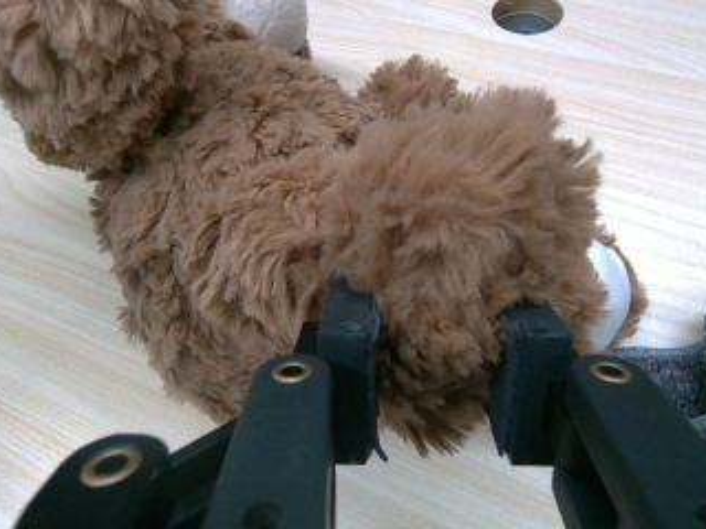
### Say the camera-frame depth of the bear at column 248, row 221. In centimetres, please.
11.3 centimetres

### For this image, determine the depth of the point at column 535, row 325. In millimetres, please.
79 millimetres

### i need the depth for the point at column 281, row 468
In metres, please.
0.053 metres

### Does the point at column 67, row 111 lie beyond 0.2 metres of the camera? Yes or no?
No

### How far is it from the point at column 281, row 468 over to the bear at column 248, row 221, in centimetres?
7.0 centimetres

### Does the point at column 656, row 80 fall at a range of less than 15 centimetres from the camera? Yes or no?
No

